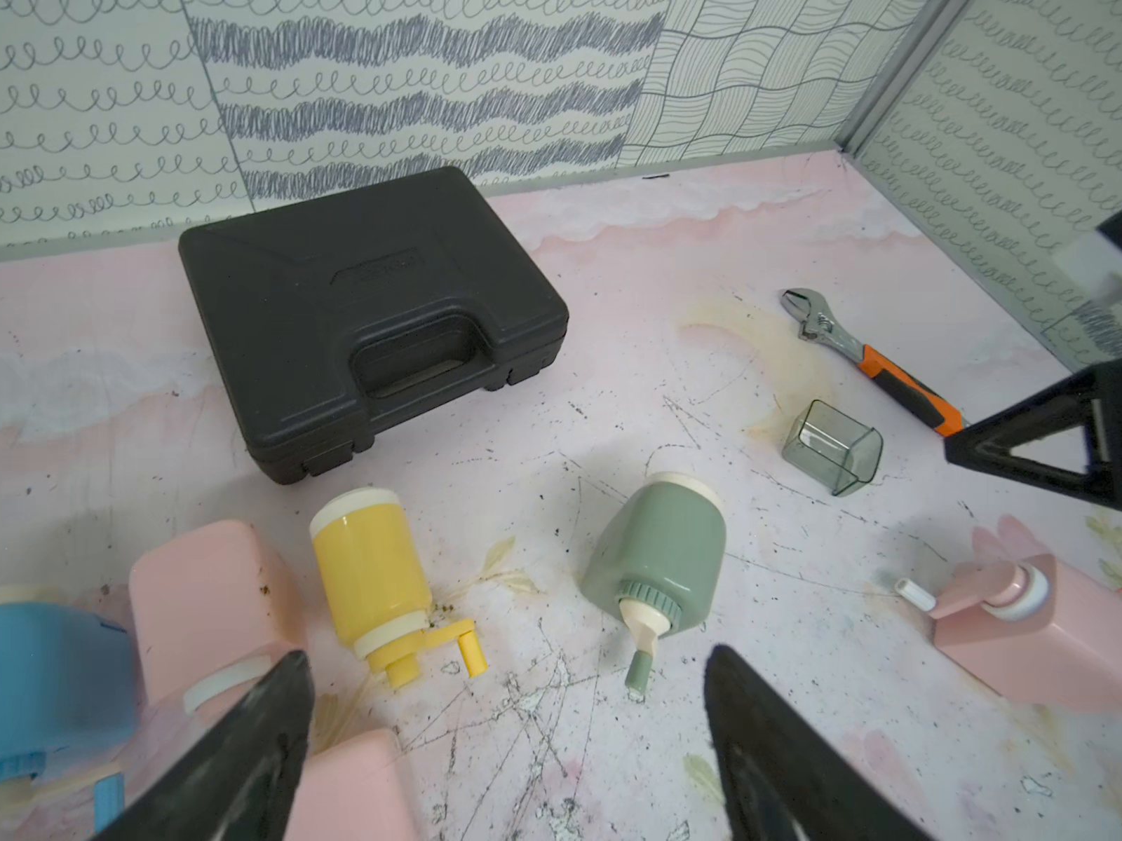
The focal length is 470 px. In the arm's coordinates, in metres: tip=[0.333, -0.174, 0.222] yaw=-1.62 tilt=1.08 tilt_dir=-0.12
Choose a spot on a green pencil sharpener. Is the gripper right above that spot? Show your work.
Green pencil sharpener: pixel (660, 555)
Spot straight below the gripper: (465, 726)
Gap right in the picture ≈ 0.092 m
Gap up in the picture ≈ 0.066 m
Picture right, in the arm's axes = (cos(yaw), sin(yaw)) = (cos(-1.62), sin(-1.62)) = (-0.049, -0.999)
Picture up, in the arm's axes = (-sin(yaw), cos(yaw)) = (0.999, -0.049)
Move = gap right * picture right + gap up * picture up = 0.092 * (-0.049, -0.999) + 0.066 * (0.999, -0.049) = (0.061, -0.095) m
New position = tip + move = (0.333, -0.174) + (0.061, -0.095) = (0.394, -0.269) m
Length of the move = sqrt(0.061^2 + (-0.095)^2) = 0.113 m
Lined up (within 0.02 m)? 0.113 >= 0.02, so no
